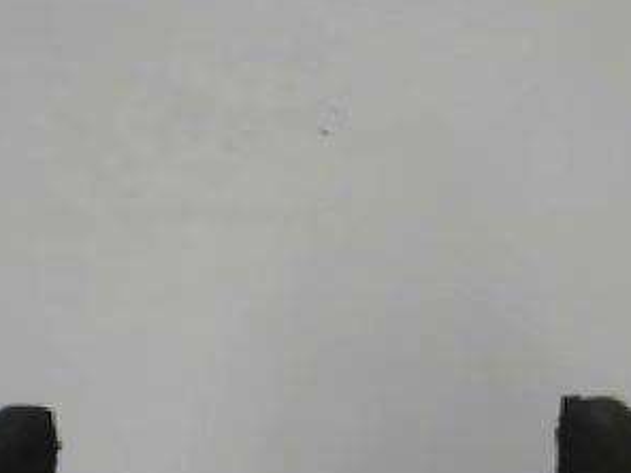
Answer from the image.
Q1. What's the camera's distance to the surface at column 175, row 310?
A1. It's about 402 mm away.

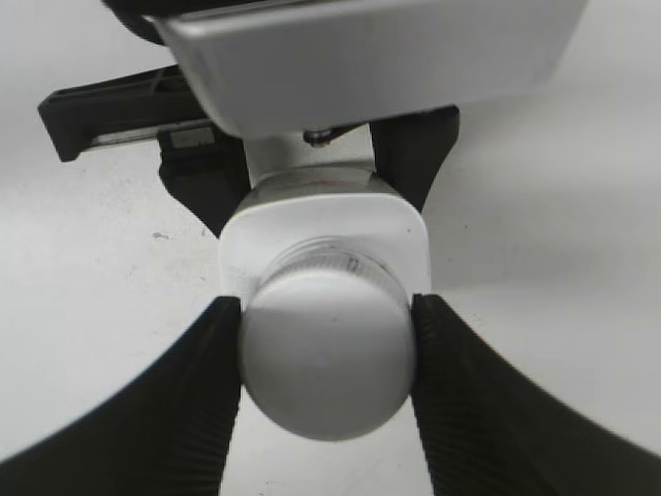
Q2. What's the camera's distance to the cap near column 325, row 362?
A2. It's about 103 mm away.

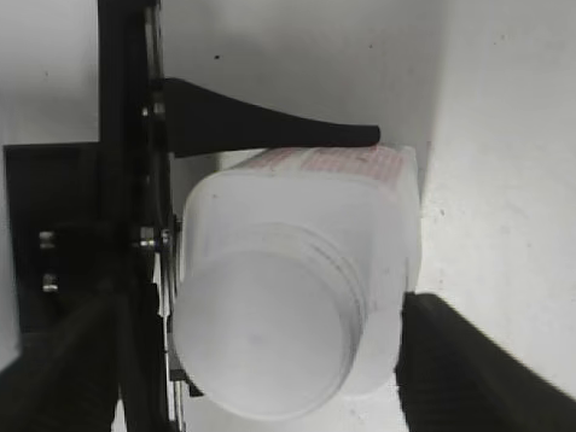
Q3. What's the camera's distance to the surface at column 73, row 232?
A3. It's about 161 mm away.

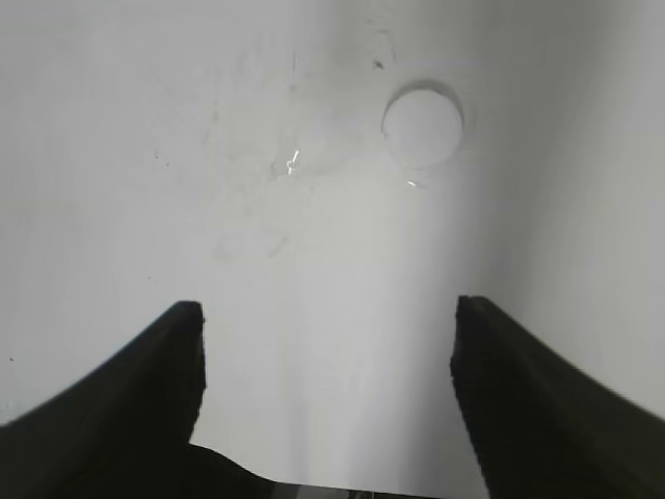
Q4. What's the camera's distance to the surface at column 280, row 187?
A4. It's about 277 mm away.

